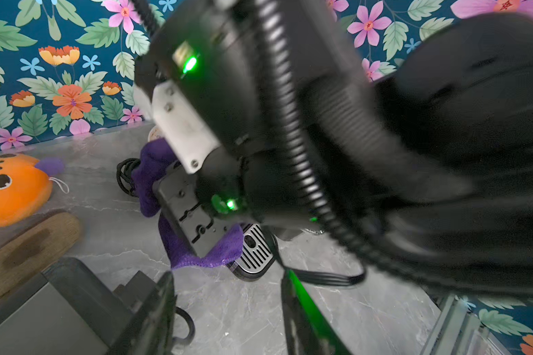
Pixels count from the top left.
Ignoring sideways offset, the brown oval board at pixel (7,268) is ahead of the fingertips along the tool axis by 15.7 cm.
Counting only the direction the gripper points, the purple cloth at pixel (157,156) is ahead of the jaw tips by 14.3 cm.
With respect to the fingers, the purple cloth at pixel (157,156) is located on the left.
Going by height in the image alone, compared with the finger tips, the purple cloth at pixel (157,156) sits higher.
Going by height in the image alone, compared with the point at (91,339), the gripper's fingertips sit higher.
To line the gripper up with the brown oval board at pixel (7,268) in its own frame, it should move 32.0 cm to the left and 19.8 cm down.
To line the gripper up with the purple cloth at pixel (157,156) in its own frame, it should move 7.5 cm to the left and 2.1 cm down.
